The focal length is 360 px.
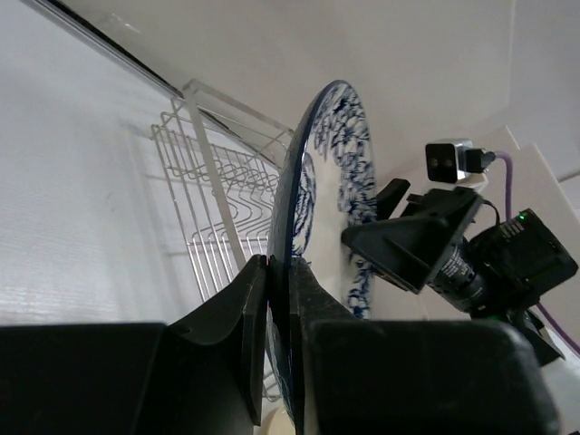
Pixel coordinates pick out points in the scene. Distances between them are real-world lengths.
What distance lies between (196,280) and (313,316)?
0.406 m

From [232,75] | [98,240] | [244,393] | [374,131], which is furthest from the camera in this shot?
[374,131]

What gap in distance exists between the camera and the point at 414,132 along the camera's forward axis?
896 millimetres

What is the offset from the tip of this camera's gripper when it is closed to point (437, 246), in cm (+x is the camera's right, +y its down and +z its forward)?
(12.4, 0.4, 13.8)

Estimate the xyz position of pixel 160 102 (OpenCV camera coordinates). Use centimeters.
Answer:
(-20.5, -18.7, 54.9)

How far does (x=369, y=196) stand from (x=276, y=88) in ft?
1.498

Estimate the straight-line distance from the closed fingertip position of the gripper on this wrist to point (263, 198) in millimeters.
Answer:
575

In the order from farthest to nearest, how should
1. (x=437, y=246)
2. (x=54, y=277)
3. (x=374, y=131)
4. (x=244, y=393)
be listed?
(x=374, y=131) → (x=54, y=277) → (x=437, y=246) → (x=244, y=393)

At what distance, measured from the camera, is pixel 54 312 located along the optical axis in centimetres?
30.1

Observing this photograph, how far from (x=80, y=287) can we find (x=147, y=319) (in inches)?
3.07

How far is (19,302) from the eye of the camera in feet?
0.924

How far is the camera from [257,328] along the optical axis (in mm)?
90

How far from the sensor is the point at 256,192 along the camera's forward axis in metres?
0.702

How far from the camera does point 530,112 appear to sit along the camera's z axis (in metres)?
0.930

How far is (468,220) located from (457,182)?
63mm

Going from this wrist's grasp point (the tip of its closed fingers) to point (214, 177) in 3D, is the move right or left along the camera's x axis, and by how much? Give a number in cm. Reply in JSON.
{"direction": "left", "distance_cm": 8.1}

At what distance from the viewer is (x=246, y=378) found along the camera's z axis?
0.228 ft

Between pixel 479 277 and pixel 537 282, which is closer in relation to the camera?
pixel 537 282

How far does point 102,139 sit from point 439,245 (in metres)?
0.388

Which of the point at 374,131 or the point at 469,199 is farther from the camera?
the point at 374,131

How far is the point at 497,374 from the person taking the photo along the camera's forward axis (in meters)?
0.031

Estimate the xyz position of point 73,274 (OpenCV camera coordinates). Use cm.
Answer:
(-20.4, 4.8, 32.7)

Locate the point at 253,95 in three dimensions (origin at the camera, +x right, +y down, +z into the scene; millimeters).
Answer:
(-73, -237, 661)

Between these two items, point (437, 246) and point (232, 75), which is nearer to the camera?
point (437, 246)

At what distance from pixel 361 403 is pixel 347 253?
243 mm

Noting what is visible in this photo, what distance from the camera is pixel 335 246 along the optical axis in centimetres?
25.2

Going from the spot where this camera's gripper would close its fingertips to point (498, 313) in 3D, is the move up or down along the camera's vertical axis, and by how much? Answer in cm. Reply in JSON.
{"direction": "down", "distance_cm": 6.6}
